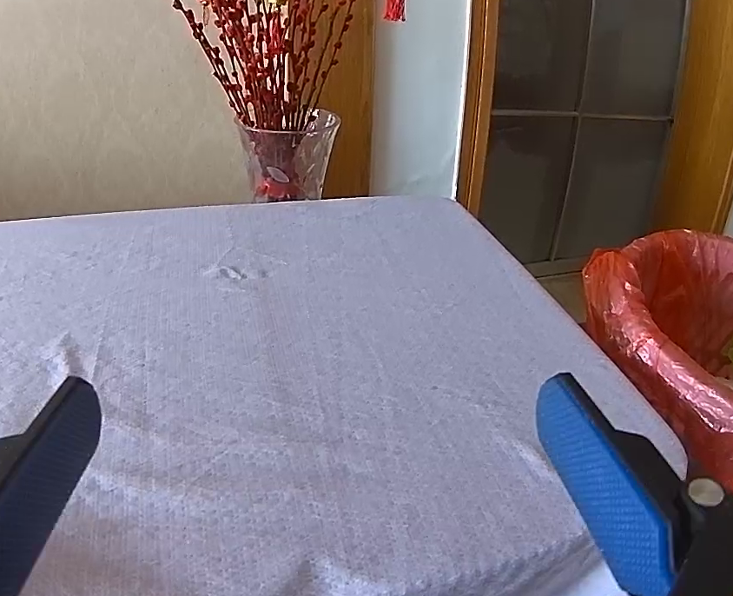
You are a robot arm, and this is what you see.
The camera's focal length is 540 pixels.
<question>I want to know how far the spot at pixel (335, 510) is from the camera. Answer in m.</question>
<answer>0.228</answer>
<question>Which of the spot at pixel (38, 271) and the spot at pixel (68, 208) is at the greater distance from the camera?</question>
<answer>spot at pixel (68, 208)</answer>
<question>Estimate depth: the lilac cloth at (167, 347). Answer in m.</question>
<answer>0.316</answer>
<question>How far from the camera would you say the spot at pixel (360, 334) is in m?</question>
<answer>0.342</answer>
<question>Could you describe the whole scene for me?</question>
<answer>A table covered with a pale lavender-grey cloth fills most of the view, with nothing set out on its surface. Behind it stand a clear vase of red-budded stems and a door with dark glass panes, and to the right is a bin lined with a red plastic bag. Two gripper fingers with blue pads reach in from the left and right edges.</answer>
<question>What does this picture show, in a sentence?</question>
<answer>It shows a gripper's two fingers over a bare, cloth-covered table in a room, with a vase of red decorative stems behind it and a red-lined bin beside it.</answer>
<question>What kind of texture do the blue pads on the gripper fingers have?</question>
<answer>A fine, bumpy grid-like texture</answer>
